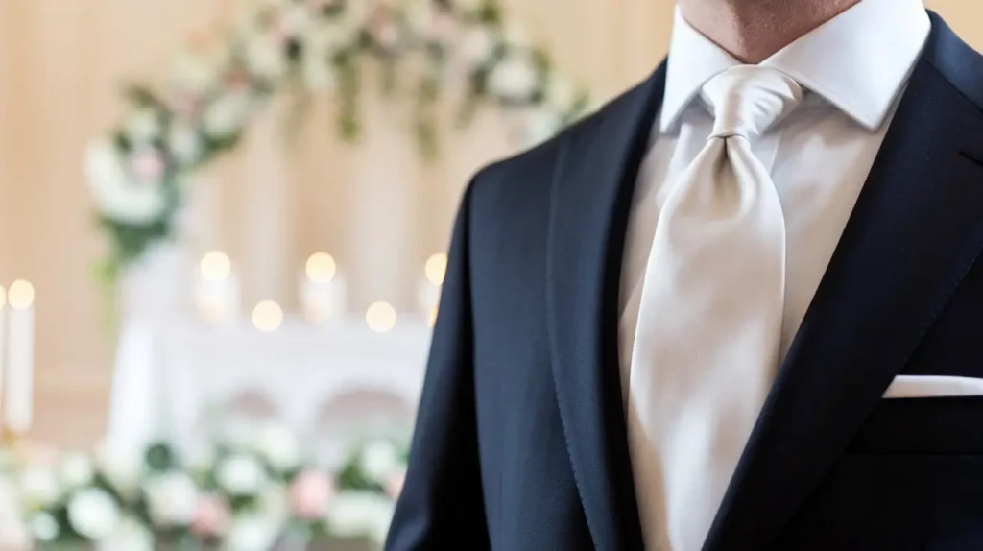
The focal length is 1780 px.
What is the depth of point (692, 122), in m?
1.229
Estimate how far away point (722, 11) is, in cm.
120.6
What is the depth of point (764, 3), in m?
1.189
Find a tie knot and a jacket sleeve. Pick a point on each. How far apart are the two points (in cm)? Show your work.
Tie knot: pixel (749, 99), depth ≈ 118.2 cm
Jacket sleeve: pixel (447, 427), depth ≈ 126.4 cm
Difference in the image plane ≈ 30.3 cm
Depth difference = 126.4 - 118.2 = 8.2 cm
Total distance = √(difference in the image plane² + depth difference²) = √(30.3² + 8.2²) = 31.4 cm
